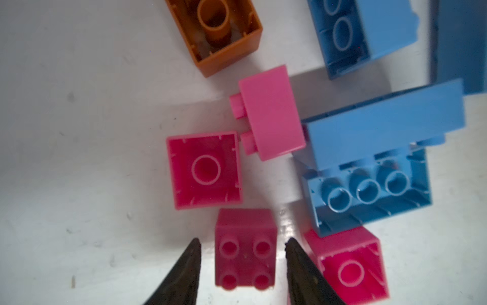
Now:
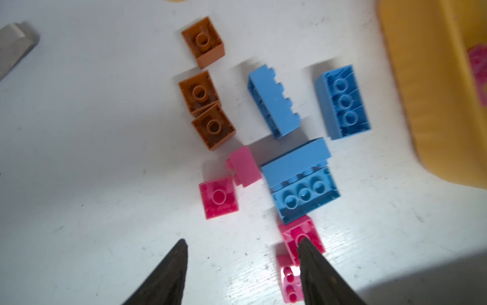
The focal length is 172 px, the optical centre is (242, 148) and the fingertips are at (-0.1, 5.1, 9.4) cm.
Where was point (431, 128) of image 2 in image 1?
out of view
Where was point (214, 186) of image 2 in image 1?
[198, 148]
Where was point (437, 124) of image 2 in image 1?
out of view
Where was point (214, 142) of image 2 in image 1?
[210, 50]
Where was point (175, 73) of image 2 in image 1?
out of view
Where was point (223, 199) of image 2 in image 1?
[215, 176]
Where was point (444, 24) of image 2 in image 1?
out of view
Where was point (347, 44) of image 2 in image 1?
out of view
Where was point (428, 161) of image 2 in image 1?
out of view
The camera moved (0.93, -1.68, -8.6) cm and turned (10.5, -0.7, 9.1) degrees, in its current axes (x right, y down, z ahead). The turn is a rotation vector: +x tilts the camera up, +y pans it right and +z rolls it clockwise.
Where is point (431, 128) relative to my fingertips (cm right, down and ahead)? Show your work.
Same point in image 1: out of view, so can't triangulate
Estimated depth ≈ 16.2 cm
Right of the camera = (x − centre x) × depth / focal length = (431 − 242) × 16.2 / 172 = 17.8 cm
Down from the camera = (y − centre y) × depth / focal length = (128 − 148) × 16.2 / 172 = -1.9 cm
From the fingertips = (right, down, depth) − fingertips = (17.8, -1.9, 16.2) − (-0.1, 5.1, 9.4) = (17.9, -7.0, 6.8) cm
Between the fingers? no
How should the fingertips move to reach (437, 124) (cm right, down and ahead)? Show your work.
Same point in image 1: out of view, so can't triangulate
Estimated depth ≈ 15.5 cm
Right of the camera ≈ 17.7 cm
Down from the camera ≈ -2.0 cm
From the fingertips = (right, down, depth) − fingertips = (17.7, -2.0, 15.5) − (-0.1, 5.1, 9.4) = (17.8, -7.1, 6.1) cm
Between the fingers? no
